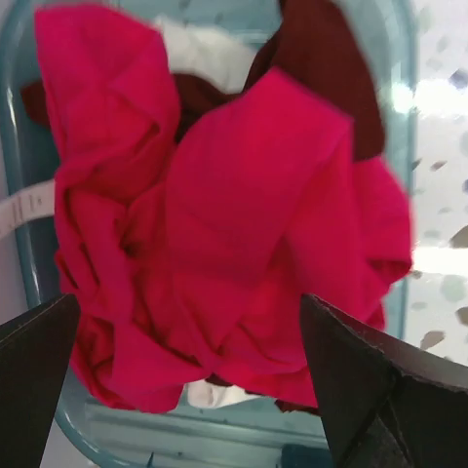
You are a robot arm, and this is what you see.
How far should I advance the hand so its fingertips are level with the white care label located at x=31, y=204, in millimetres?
76 millimetres.
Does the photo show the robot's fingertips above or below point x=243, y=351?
Above.
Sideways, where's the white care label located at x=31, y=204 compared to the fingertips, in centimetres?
9.1 centimetres to the left.
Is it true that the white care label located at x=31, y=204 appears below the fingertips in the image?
No.
